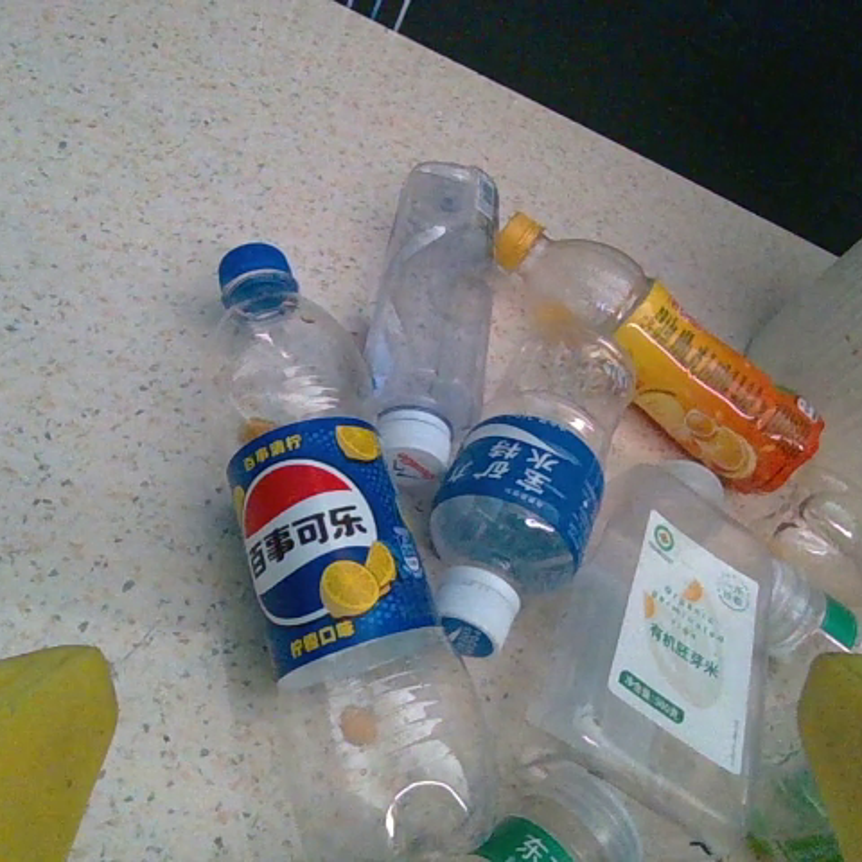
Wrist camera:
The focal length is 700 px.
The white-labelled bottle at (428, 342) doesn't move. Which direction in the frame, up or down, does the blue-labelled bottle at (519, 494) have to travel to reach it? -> up
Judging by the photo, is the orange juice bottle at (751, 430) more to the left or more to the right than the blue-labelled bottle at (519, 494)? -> right
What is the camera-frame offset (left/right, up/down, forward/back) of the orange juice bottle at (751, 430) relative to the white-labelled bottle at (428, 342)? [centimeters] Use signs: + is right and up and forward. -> 16.8, -3.8, 6.0
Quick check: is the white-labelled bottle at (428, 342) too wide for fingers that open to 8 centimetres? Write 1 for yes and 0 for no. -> 0
